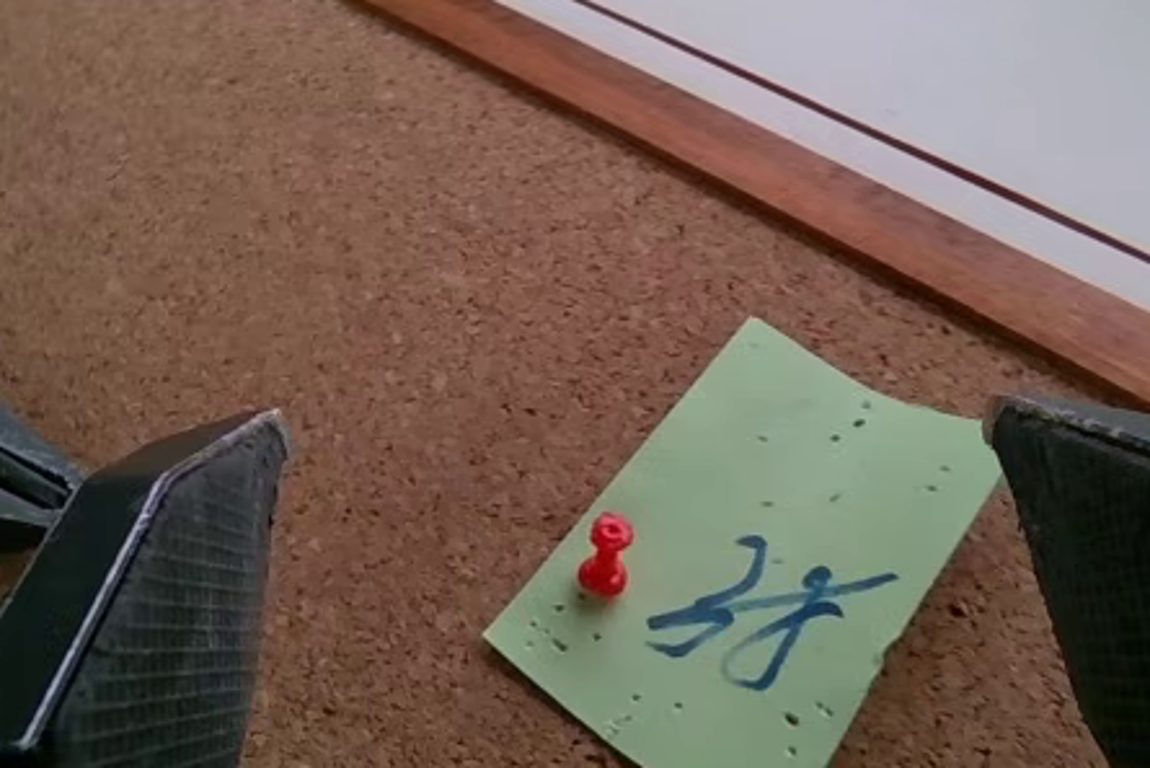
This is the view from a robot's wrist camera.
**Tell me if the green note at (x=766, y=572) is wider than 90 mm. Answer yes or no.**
No.

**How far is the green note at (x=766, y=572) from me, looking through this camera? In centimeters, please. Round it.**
Approximately 15 cm.

